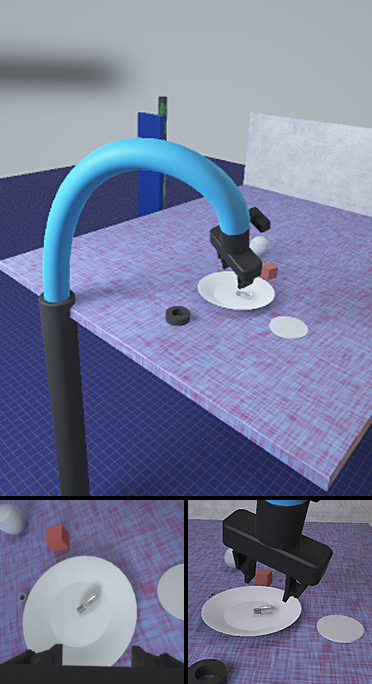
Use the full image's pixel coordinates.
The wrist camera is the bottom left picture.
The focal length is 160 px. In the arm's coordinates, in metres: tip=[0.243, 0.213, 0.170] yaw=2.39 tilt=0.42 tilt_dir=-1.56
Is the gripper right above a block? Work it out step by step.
Block: at (58, 538)
Where the gripper would land: (114, 652)
Gap right in the image ~ -0.108 m
Gap up in the image ~ 0.206 m
Image right, in the arm's axes = (cos(yaw), sin(yaw)) = (cos(2.39), sin(2.39)) = (-0.731, 0.683)
Image up, in the arm's axes = (-sin(yaw), cos(yaw)) = (-0.683, -0.731)
Move = gap right * image right + gap up * image up = -0.108 * (-0.731, 0.683) + 0.206 * (-0.683, -0.731) = (-0.062, -0.224) m
Target = tip + move = (0.243, 0.213) + (-0.062, -0.224) = (0.181, -0.011) m
Distance to move = sqrt((-0.062)**2 + (-0.224)**2) = 0.232 m
Lined up (within 0.02 m)? 0.232 >= 0.02, so no
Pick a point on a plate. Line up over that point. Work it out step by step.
Plate: at (87, 628)
Where the gripper would land: (114, 652)
Gap right in the image ~ -0.049 m
Gap up in the image ~ 0.035 m
Image right, in the arm's axes = (cos(yaw), sin(yaw)) = (cos(2.39), sin(2.39)) = (-0.731, 0.683)
Image up, in the arm's axes = (-sin(yaw), cos(yaw)) = (-0.683, -0.731)
Move = gap right * image right + gap up * image up = -0.049 * (-0.731, 0.683) + 0.035 * (-0.683, -0.731) = (0.012, -0.059) m
Target = tip + move = (0.243, 0.213) + (0.012, -0.059) = (0.255, 0.154) m
Distance to move = sqrt(0.012**2 + (-0.059)**2) = 0.060 m
Lined up already (within 0.02 m)? 0.060 >= 0.02, so no
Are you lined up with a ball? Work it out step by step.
Ball: at (9, 519)
Where the gripper would land: (114, 652)
Gap right in the image ~ -0.226 m
Gap up in the image ~ 0.268 m
Image right, in the arm's axes = (cos(yaw), sin(yaw)) = (cos(2.39), sin(2.39)) = (-0.731, 0.683)
Image up, in the arm's axes = (-sin(yaw), cos(yaw)) = (-0.683, -0.731)
Move = gap right * image right + gap up * image up = -0.226 * (-0.731, 0.683) + 0.268 * (-0.683, -0.731) = (-0.018, -0.350) m
Target = tip + move = (0.243, 0.213) + (-0.018, -0.350) = (0.225, -0.137) m
Distance to move = sqrt((-0.018)**2 + (-0.350)**2) = 0.350 m
Lined up (within 0.02 m)? 0.350 >= 0.02, so no
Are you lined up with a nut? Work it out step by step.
Nut: at (22, 597)
Where the gripper would land: (114, 652)
Gap right in the image ~ -0.199 m
Gap up in the image ~ 0.100 m
Image right, in the arm's axes = (cos(yaw), sin(yaw)) = (cos(2.39), sin(2.39)) = (-0.731, 0.683)
Image up, in the arm's axes = (-sin(yaw), cos(yaw)) = (-0.683, -0.731)
Move = gap right * image right + gap up * image up = -0.199 * (-0.731, 0.683) + 0.100 * (-0.683, -0.731) = (0.077, -0.209) m
Target = tip + move = (0.243, 0.213) + (0.077, -0.209) = (0.320, 0.004) m
Distance to move = sqrt(0.077**2 + (-0.209)**2) = 0.223 m
Lined up (within 0.02 m)? 0.223 >= 0.02, so no
